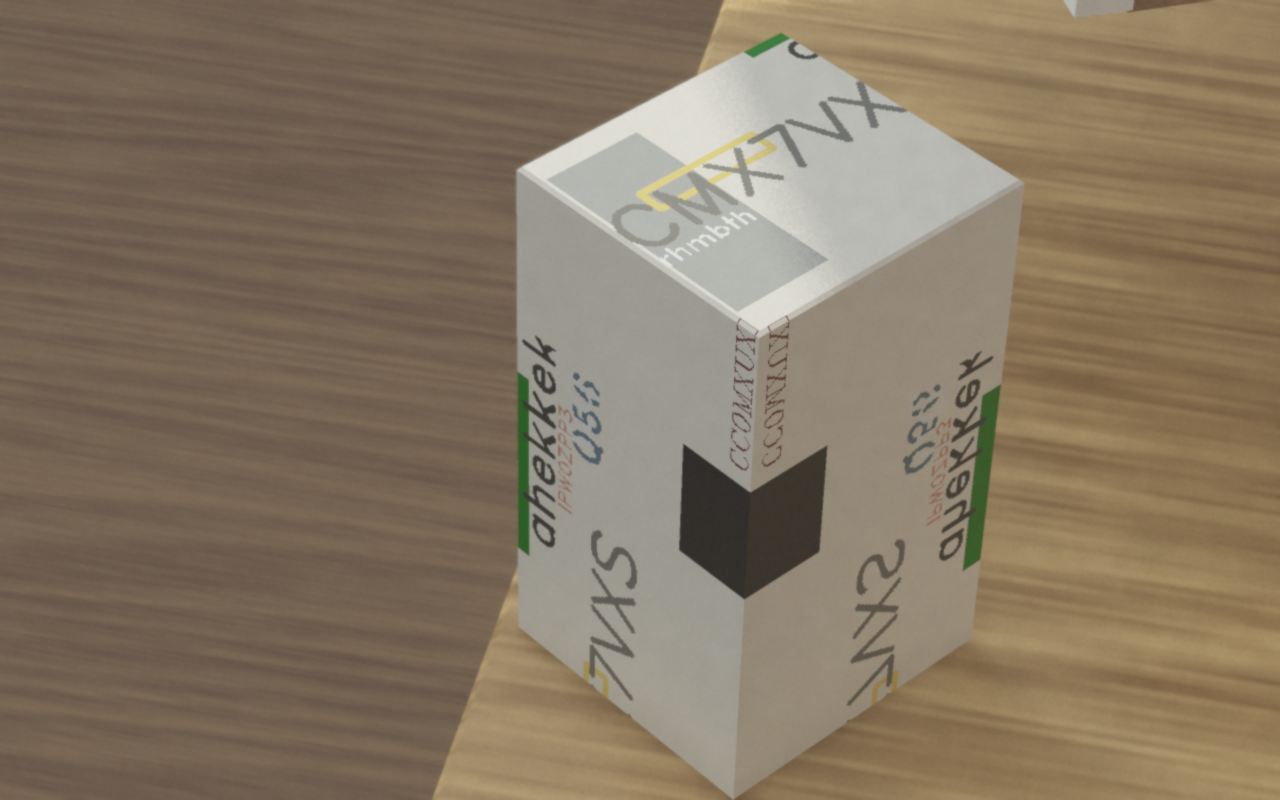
In the actual world, the point at (1015,294) is how far from the box at pixel (757,403) (centimetres)? Number only. Answer: 21.2
In the actual world, the point at (502,529) is how far from the point at (691,715) (centimetres)? Number only. Answer: 116.5
In the actual world, the point at (666,455) is how far from the point at (479,435) (centimetres)? Number only. Answer: 126.1
In the actual world, the point at (759,134) is how far from the point at (395,37) (centimetres)? Number only. Answer: 157.0
